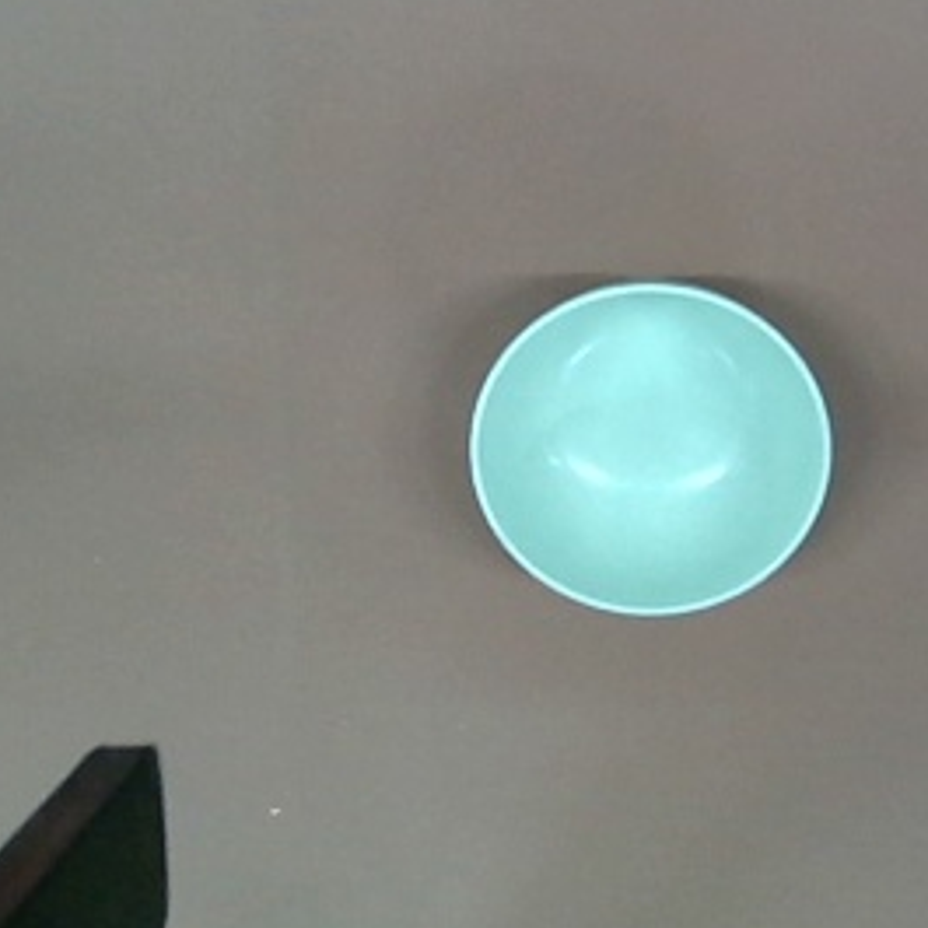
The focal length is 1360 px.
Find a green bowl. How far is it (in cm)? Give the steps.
Pixel: (649, 442)
Edges: (471, 449), (828, 449)
Span in pixels = 828 - 471 = 357 px
Actual span ~ 13.8 cm
Distance = focal length * actual span / span in pixels = 1360 * 13.8 / 357 = 52.6 cm
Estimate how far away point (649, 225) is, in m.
0.543
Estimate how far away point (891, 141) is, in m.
0.532
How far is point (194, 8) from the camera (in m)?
0.516
